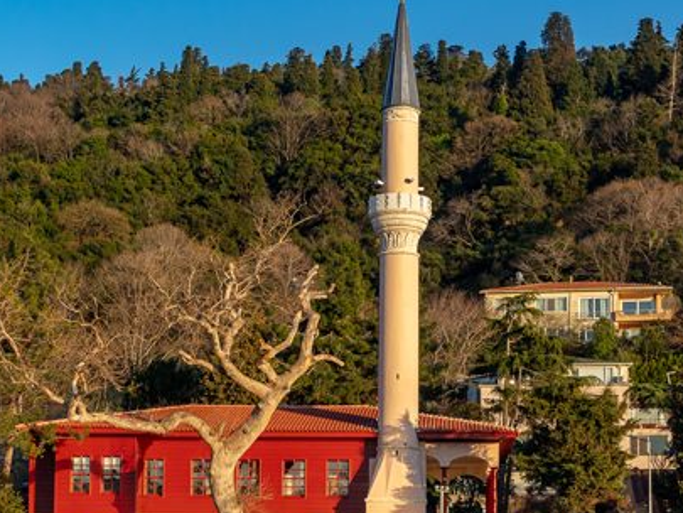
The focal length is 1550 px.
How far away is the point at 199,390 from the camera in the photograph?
60.3m

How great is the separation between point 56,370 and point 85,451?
4.89 m

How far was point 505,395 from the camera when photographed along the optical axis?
63.7 m

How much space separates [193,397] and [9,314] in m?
13.5

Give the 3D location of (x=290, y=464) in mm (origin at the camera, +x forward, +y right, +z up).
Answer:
(49162, -1614, -6645)

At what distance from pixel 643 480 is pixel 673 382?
215 inches

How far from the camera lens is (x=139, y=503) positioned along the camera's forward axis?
162ft

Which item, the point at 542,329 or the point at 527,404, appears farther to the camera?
the point at 542,329

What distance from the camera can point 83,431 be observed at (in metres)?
48.5

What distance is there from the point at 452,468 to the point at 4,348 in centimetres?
1759

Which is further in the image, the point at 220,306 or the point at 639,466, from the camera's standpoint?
the point at 639,466

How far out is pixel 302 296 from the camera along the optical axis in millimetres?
46472

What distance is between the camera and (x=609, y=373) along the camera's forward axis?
250ft

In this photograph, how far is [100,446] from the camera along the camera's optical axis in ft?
164

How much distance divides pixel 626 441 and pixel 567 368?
4954mm

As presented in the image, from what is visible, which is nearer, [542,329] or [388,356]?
[388,356]

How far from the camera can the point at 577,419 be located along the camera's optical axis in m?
51.1

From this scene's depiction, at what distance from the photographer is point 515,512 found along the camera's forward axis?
72641 mm

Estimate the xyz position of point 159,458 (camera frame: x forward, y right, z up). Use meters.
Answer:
(49.66, -5.86, -6.49)

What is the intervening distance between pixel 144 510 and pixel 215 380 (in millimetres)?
9861

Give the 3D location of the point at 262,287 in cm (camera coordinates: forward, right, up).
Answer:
(7429, -381, -150)
